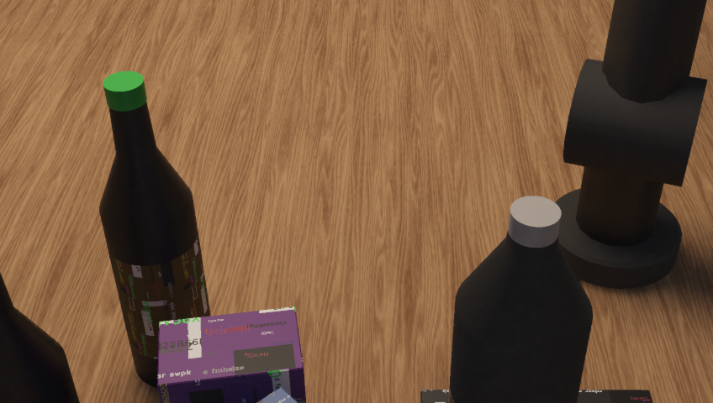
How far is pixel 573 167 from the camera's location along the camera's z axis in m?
1.13

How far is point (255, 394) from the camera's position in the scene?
26.52 inches

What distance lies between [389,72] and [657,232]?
473 millimetres

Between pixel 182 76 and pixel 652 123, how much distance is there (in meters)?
0.68

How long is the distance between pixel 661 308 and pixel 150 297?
0.49m

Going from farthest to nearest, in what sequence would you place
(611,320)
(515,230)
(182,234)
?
(611,320), (182,234), (515,230)

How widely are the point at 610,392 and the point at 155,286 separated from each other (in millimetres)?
391

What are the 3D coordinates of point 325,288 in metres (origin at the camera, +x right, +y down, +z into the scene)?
(-0.031, 0.089, 0.972)

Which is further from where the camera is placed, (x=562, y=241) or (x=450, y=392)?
(x=562, y=241)

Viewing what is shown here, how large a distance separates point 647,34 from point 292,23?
69.8cm

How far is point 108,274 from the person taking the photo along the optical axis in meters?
0.99

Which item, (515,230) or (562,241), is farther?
(562,241)

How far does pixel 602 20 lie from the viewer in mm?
1426

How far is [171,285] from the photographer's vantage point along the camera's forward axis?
0.80m

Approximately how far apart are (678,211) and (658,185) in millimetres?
152

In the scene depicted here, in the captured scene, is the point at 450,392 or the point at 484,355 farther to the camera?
the point at 450,392

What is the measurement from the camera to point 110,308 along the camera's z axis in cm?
95.3

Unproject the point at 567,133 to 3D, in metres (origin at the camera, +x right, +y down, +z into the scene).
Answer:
(0.198, -0.064, 0.894)

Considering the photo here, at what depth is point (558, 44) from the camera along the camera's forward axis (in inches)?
53.87

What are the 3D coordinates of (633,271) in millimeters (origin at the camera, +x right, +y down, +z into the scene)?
(274, 70, 946)

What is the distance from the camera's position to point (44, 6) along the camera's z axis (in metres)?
1.49

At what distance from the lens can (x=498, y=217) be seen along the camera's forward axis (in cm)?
105.8

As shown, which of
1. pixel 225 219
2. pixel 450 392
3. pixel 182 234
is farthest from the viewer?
pixel 225 219
